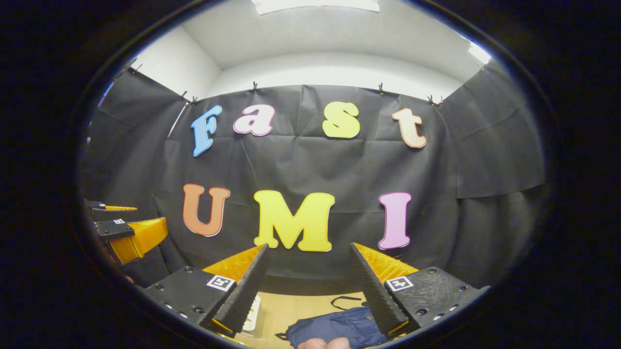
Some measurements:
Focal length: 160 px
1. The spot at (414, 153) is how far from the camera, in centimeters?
68.9 cm
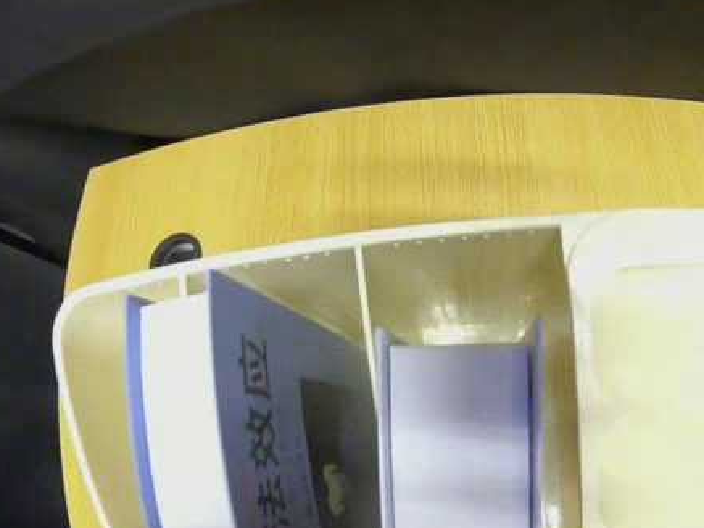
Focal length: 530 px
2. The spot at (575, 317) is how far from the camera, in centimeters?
18.7 cm
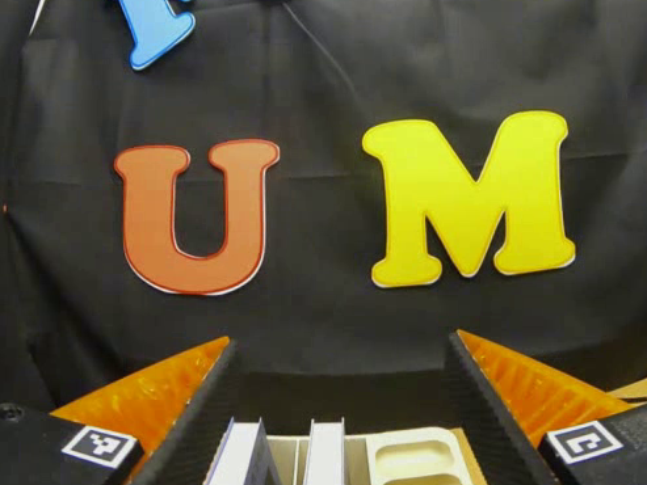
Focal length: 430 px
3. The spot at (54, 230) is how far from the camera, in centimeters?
68.8 cm
